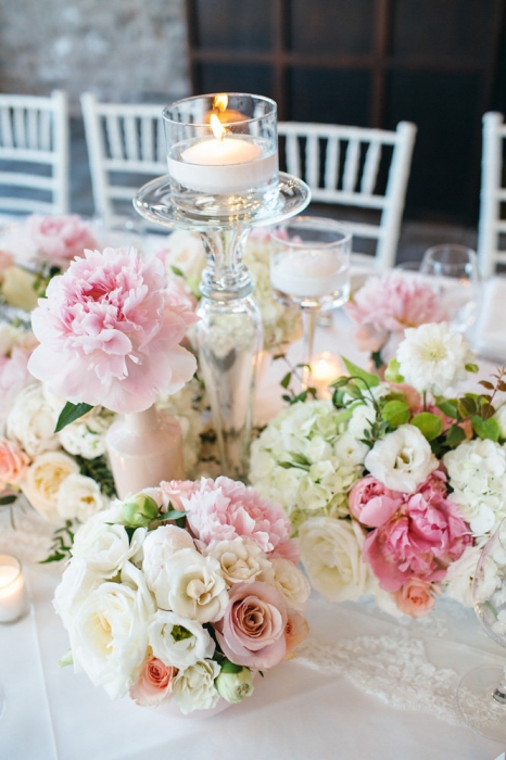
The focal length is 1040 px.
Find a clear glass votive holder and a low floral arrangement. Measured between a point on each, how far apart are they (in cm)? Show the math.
Clear glass votive holder: at (223, 154), depth ≈ 91.8 cm
Low floral arrangement: at (182, 595), depth ≈ 82.0 cm
Offset in the image plane ≈ 37.0 cm
Depth offset = 91.8 − 82.0 = 9.8 cm
Total distance = √(offset in the image plane² + depth offset²) = √(37.0² + 9.8²) = 38.3 cm
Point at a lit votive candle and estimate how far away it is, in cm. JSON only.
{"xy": [325, 372], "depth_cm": 118.0}
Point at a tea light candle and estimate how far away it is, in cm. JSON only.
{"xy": [307, 273], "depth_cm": 105.1}
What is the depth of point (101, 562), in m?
0.85
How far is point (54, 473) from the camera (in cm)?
104.6
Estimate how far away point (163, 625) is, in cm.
81.3
